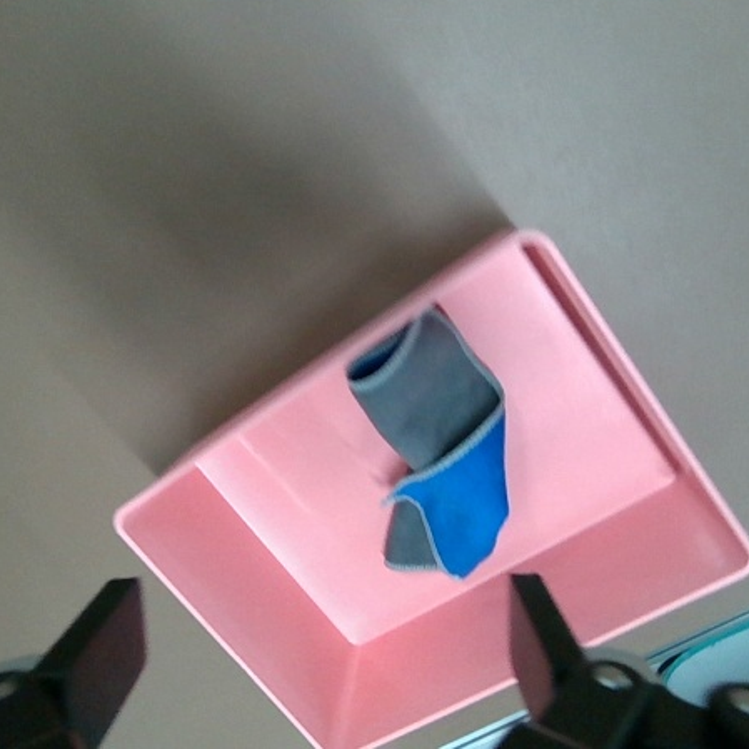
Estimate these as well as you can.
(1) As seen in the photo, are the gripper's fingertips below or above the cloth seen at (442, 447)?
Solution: In the photo, the gripper's fingertips are below the cloth seen at (442, 447).
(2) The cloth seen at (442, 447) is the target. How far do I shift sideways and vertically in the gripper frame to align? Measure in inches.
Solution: It's 2.4 in right and 1.4 in down.
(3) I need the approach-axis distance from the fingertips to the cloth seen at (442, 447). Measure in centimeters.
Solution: 26.6 cm in the pointing direction.
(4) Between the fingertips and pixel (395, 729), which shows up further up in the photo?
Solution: The fingertips are further up in the photo.
